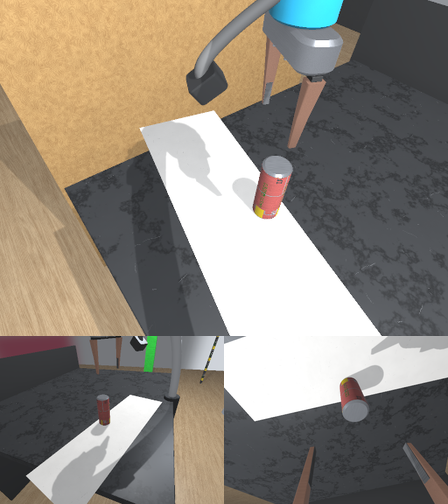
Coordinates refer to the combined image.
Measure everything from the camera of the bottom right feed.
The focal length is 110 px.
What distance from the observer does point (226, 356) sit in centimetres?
27.4

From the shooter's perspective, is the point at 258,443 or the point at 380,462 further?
the point at 380,462

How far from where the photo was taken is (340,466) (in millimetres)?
597

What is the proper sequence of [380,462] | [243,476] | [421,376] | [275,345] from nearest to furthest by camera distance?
[275,345] → [421,376] → [380,462] → [243,476]

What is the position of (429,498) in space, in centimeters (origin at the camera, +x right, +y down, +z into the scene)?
(52.0, 43.7, 63.0)

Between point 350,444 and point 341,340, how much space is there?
376 millimetres

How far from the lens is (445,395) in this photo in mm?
349

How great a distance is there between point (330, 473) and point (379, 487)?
0.384 m

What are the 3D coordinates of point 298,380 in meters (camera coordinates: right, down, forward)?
(-0.103, -0.110, 0.312)

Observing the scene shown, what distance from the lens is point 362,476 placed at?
0.675 meters

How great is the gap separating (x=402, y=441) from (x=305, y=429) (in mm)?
407

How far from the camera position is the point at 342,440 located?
1.546ft

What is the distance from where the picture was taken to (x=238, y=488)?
29.38 inches

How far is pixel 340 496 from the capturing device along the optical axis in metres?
0.857

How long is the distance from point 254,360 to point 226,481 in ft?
2.589

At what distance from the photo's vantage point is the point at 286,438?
0.456m

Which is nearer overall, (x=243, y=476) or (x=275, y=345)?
(x=275, y=345)
